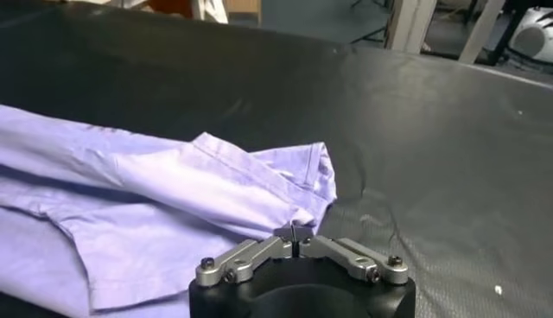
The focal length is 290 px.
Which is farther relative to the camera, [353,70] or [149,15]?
[149,15]

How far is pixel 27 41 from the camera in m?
0.54

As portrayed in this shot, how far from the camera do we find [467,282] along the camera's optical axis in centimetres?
22.8

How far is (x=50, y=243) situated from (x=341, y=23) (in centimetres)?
282.0

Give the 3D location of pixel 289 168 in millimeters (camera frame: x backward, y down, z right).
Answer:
(-283, 5, 11)

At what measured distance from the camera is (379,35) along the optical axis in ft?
7.64

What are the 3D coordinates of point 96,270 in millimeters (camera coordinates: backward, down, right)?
(-239, 91, -154)

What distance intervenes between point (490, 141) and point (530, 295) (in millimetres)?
186

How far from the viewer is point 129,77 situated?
0.44 metres

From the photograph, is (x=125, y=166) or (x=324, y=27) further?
(x=324, y=27)

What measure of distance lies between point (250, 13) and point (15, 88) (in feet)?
8.33

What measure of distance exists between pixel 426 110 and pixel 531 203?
0.526ft

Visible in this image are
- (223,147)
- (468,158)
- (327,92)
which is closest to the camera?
(223,147)

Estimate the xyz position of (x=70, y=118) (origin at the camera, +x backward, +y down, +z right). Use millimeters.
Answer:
(-374, -60, -276)

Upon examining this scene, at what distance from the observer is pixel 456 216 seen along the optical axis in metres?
0.27

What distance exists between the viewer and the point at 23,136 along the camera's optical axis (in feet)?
0.90

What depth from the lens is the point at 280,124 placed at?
1.192ft

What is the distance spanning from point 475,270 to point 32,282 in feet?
1.23

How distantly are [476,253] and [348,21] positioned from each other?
2.82 m

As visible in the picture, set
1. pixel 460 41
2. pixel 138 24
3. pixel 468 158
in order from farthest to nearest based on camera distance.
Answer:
pixel 460 41 > pixel 138 24 > pixel 468 158

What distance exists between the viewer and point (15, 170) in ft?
0.96

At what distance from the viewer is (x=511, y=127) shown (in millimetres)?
358

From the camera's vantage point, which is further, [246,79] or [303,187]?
[246,79]
